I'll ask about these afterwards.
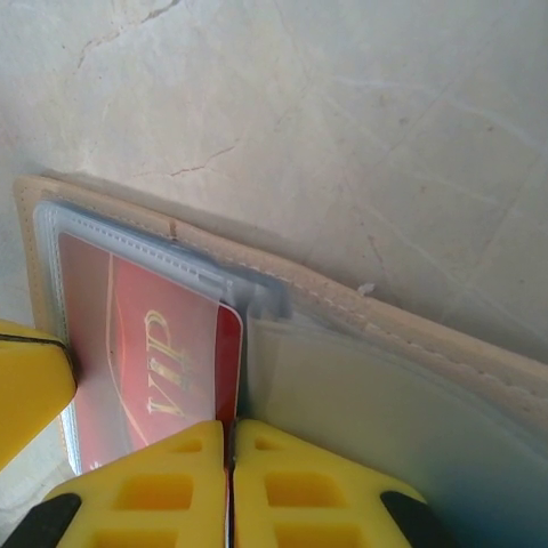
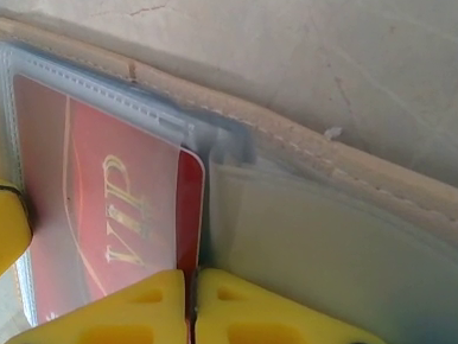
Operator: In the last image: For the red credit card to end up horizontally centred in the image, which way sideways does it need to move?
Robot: Right
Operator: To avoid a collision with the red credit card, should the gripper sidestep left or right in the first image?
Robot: Right
